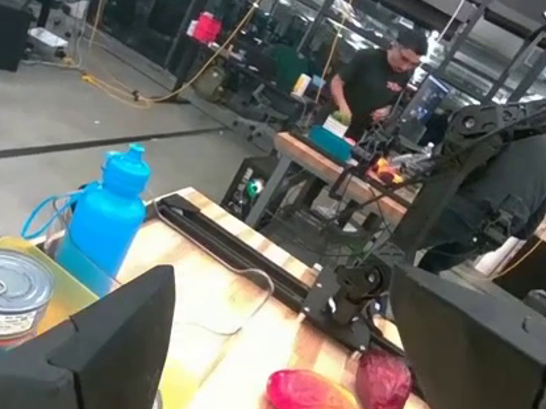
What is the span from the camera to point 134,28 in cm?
495.5

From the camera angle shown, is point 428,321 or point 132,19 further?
point 132,19

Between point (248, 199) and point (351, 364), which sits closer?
point (351, 364)

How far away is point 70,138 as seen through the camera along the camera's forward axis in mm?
2816

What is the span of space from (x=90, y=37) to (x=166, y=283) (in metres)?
5.770

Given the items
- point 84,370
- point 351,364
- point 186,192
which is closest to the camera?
point 84,370

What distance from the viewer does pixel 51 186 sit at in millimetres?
2228

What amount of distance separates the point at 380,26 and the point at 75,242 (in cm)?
452.9

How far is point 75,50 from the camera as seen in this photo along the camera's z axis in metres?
4.541

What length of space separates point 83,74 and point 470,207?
428.3cm

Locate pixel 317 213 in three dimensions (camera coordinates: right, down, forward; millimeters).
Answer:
(327, 69, 3202)

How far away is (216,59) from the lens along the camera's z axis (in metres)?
4.814

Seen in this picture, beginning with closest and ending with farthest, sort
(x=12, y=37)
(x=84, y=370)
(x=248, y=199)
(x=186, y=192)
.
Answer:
(x=84, y=370) → (x=186, y=192) → (x=248, y=199) → (x=12, y=37)

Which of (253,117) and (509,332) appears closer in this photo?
(509,332)

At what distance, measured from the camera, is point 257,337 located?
24.43 inches

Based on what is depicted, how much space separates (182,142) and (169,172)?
799 millimetres

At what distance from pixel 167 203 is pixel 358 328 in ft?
1.353

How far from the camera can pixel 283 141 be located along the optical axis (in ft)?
6.634

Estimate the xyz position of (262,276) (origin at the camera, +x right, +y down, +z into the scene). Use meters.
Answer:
(-0.020, 0.129, 0.757)

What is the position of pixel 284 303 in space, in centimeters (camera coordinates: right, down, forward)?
(1.9, 17.1, 73.9)

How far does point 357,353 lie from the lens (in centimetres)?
70.6

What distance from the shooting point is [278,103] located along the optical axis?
473.3 centimetres

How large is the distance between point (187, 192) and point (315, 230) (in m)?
2.188
